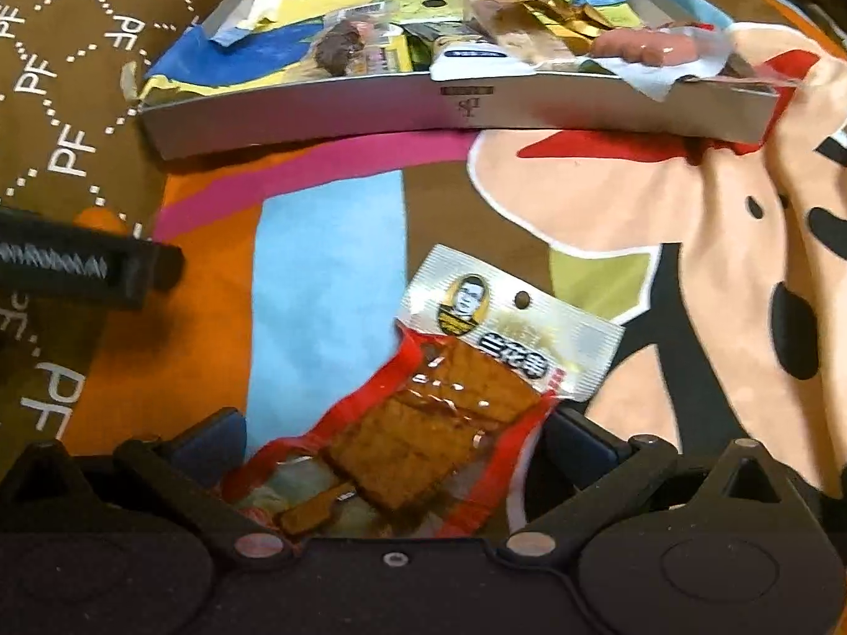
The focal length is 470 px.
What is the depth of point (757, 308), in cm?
15.9
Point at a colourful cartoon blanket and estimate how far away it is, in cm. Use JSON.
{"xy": [737, 262], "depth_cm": 17.3}
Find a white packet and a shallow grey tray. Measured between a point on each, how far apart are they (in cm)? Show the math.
White packet: at (554, 344), depth ≈ 16.5 cm
Shallow grey tray: at (185, 125), depth ≈ 20.9 cm
Difference across the image ≈ 19.8 cm
Depth difference = 20.9 − 16.5 = 4.4 cm
Distance = √(difference across the image² + depth difference²) = √(19.8² + 4.4²) = 20.3 cm
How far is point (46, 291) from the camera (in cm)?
8.9
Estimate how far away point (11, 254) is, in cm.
8.5
